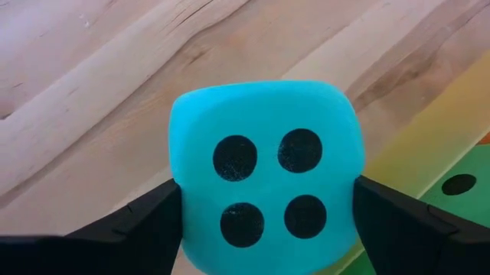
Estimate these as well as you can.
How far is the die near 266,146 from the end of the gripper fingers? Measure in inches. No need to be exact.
1 inch.
